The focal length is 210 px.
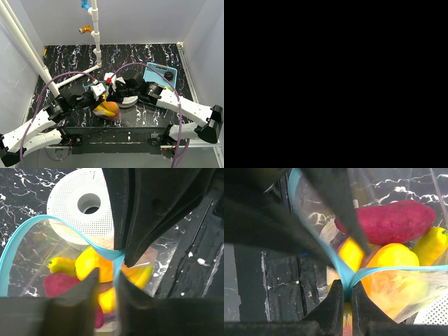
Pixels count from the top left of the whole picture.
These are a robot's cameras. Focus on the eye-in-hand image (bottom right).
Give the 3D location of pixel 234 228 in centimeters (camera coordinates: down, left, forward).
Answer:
(-0.9, 3.7, 8.2)

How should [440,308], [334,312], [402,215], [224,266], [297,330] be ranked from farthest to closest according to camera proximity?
1. [224,266]
2. [440,308]
3. [402,215]
4. [334,312]
5. [297,330]

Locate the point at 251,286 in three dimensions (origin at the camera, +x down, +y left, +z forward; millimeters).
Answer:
(64, 156, 405)

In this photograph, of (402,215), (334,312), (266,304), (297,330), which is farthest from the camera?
(266,304)

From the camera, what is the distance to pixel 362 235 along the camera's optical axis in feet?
0.444

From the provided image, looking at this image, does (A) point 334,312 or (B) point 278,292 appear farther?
(B) point 278,292

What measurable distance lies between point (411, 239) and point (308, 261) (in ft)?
0.722

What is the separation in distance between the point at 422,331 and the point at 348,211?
0.089m

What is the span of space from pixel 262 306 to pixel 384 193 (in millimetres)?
304

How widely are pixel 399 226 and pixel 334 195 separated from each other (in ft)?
0.453

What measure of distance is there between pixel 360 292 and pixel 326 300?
2.0 cm

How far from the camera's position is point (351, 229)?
0.123 m

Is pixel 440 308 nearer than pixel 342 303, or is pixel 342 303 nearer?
pixel 342 303

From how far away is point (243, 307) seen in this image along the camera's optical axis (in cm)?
39.9

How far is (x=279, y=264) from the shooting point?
1.334ft

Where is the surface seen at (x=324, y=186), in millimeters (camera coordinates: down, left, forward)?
(-28, 5, 93)

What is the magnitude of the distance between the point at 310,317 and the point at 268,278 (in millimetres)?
343

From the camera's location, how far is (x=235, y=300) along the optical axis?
0.405m

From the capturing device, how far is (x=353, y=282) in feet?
0.423

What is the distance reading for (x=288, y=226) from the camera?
10.0 cm

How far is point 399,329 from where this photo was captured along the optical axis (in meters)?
0.032

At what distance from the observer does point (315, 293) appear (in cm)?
38.4

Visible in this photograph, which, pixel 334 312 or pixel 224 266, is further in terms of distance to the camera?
pixel 224 266
